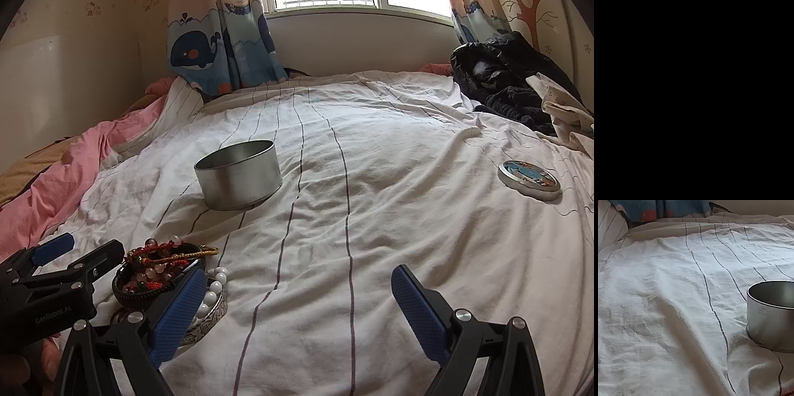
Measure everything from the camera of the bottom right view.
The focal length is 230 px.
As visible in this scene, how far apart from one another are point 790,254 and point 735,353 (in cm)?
49.6

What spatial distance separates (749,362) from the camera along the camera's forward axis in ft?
0.651

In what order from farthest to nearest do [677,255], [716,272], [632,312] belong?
[677,255], [716,272], [632,312]

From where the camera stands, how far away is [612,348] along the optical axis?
225 millimetres

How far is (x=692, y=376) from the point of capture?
0.181 m

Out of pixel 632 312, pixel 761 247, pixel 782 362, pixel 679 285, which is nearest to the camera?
pixel 782 362

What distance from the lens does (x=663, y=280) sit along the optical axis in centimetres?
38.4

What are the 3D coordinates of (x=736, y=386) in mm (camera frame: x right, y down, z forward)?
(33, 70, 168)

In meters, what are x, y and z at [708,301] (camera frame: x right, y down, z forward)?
(0.019, 0.005, 0.338)

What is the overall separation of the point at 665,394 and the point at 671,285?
0.753 feet

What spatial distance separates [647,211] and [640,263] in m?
0.508

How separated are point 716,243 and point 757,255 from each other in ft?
0.525

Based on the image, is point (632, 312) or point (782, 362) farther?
point (632, 312)

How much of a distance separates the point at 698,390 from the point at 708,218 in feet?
2.980

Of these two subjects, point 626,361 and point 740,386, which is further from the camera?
point 626,361

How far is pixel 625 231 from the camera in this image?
84.3cm

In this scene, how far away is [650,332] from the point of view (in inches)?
9.60

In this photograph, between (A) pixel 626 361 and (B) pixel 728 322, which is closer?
(A) pixel 626 361

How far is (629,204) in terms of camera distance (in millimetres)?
906

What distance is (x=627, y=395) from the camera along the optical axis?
16.2 centimetres

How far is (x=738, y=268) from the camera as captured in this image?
1.543 feet

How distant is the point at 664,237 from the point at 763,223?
1.453ft

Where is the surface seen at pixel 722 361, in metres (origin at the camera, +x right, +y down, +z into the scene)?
(0.024, 0.057, 0.197)
